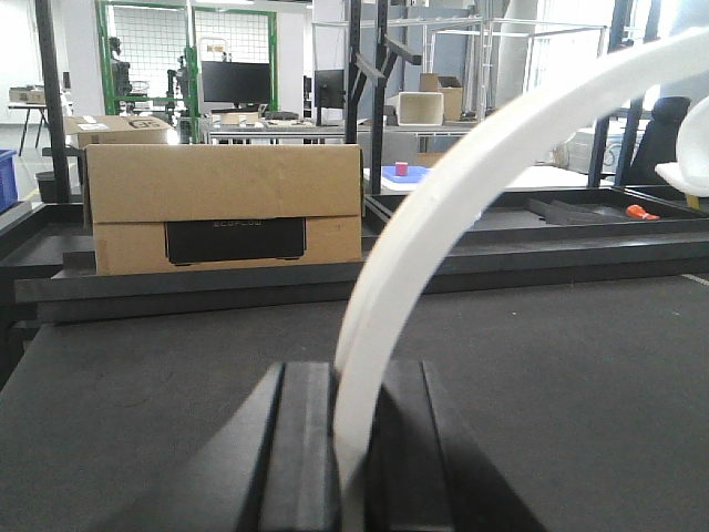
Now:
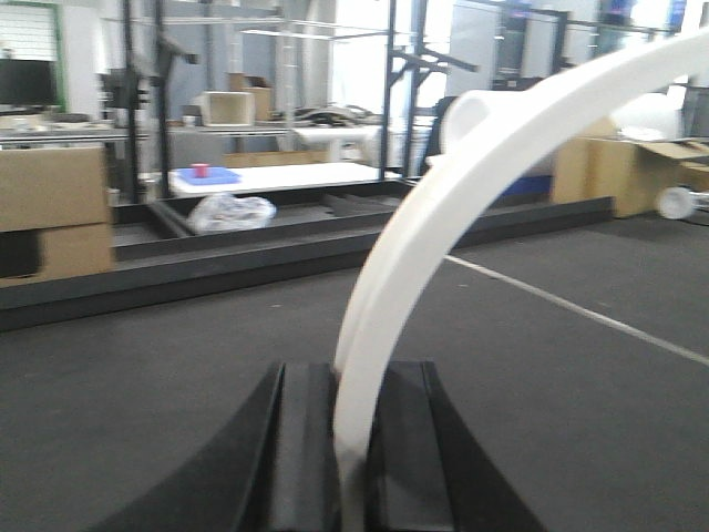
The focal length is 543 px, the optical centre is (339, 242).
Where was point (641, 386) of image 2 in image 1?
out of view
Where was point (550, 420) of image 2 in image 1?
[696, 457]
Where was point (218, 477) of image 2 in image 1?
on the gripper
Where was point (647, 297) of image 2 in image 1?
out of view
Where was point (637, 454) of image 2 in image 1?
out of view
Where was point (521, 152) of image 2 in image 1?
moved
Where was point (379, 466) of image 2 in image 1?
on the gripper
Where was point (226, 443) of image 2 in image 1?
on the gripper
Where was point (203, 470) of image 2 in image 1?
on the gripper
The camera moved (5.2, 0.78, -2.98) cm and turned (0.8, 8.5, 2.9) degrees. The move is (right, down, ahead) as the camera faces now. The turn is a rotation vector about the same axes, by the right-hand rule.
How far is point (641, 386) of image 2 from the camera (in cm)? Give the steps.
Same point in image 1: out of view, so can't triangulate
Estimated depth ~ 77.9 cm
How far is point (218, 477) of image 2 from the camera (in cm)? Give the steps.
Same point in image 1: it moves with the camera, so can't triangulate
Estimated depth ~ 7.2 cm
